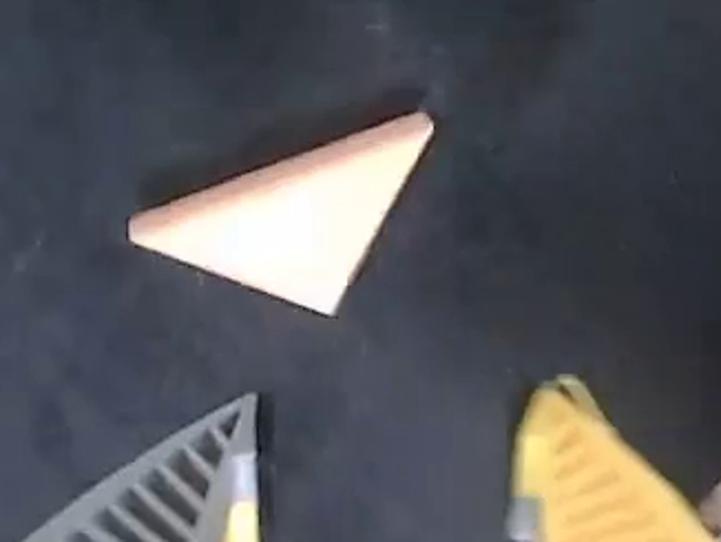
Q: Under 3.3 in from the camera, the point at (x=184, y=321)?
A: No
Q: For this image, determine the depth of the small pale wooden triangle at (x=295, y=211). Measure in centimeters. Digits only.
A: 16
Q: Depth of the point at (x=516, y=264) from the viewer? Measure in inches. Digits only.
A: 7
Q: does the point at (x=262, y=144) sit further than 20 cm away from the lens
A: No
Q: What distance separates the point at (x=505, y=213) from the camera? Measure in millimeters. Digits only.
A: 167
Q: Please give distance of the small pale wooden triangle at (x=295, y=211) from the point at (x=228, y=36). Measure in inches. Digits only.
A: 1
